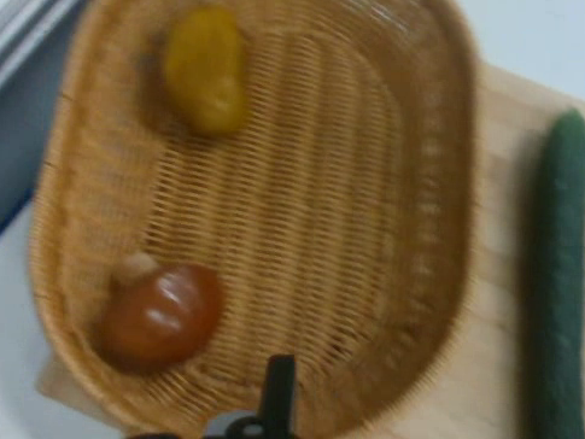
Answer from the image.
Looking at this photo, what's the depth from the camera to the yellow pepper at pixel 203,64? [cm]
around 48.7 centimeters
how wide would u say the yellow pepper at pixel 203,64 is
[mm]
around 53 millimeters
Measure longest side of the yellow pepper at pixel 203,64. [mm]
around 87 millimeters
